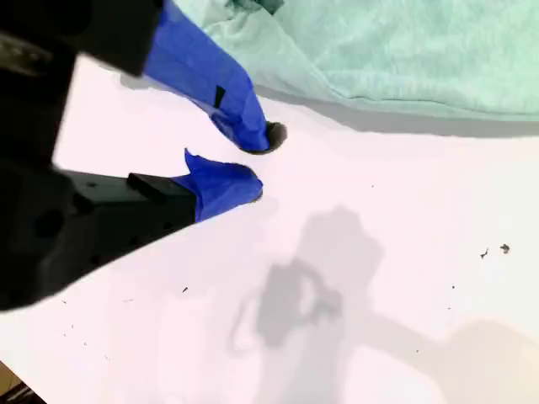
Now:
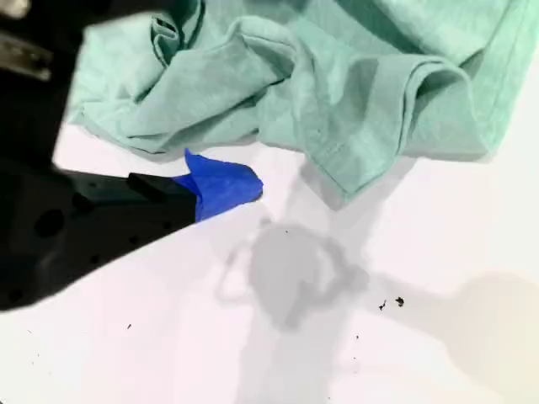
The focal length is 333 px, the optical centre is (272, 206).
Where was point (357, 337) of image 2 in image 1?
[449, 310]
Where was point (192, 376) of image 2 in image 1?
[245, 357]
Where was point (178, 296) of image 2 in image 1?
[235, 273]
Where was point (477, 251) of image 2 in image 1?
out of view
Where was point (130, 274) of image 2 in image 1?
[181, 250]
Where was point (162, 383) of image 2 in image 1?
[209, 365]
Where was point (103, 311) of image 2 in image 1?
[146, 289]
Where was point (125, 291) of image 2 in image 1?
[174, 268]
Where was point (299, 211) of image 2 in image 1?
[383, 183]
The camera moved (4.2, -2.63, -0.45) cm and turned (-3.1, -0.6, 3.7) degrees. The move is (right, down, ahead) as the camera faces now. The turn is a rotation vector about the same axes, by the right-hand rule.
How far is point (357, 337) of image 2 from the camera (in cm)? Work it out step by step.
Same point in image 1: (449, 310)
Lens distortion: small
With the camera's turn undone = (449, 310) rotated by (3.1, 0.6, -3.7) degrees = (457, 280)
Disparity in x = 457 − 357 = 100 px
Pixels from centre = 457 − 272 = 185 px
Depth = (focal length × move right − pixels from centre × move ahead) / disparity = (333 × 4.2 − 185 × (-0.45)) / 100 = (1398.6 − (-83.25)) / 100 = 1481.85 / 100 = 14.8 cm
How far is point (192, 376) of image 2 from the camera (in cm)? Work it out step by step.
Same point in image 1: (245, 357)
Lens distortion: small
With the camera's turn undone = (245, 357) rotated by (3.1, 0.6, -3.7) degrees = (258, 337)
Disparity in x = 258 − 192 = 66 px
Pixels from centre = 258 − 272 = -14 px
Depth = (focal length × move right − pixels from centre × move ahead) / disparity = (333 × 4.2 − (-14) × (-0.45)) / 66 = (1398.6 − 6.3) / 66 = 1392.3 / 66 = 21.1 cm
